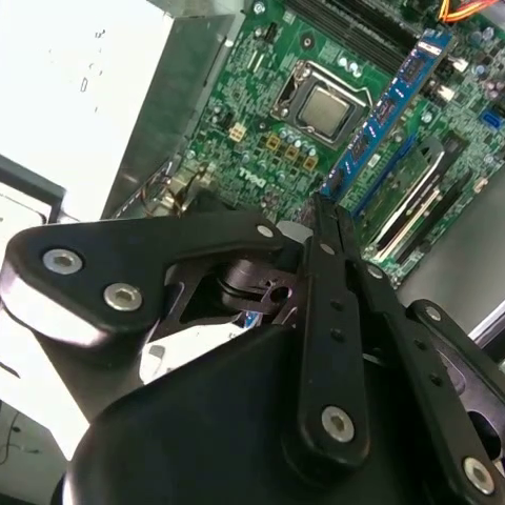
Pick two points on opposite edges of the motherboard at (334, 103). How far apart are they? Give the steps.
Physical span: about 24.4 cm
Opposite edges: (228, 56), (493, 175)
Span in the image = sqrt((493 - 228)^2 + (175 - 56)^2) = 290 px
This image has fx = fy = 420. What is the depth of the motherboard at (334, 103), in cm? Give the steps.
Distance from the camera = focal length * physical span / span in the image = 420 * 24.4 / 290 = 35.3 cm
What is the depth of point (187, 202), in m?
0.34
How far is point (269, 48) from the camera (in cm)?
32.6
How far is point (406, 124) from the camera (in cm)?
34.6
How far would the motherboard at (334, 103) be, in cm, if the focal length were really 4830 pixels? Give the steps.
Distance from the camera = focal length * physical span / span in the image = 4830 * 24.4 / 290 = 406.4 cm
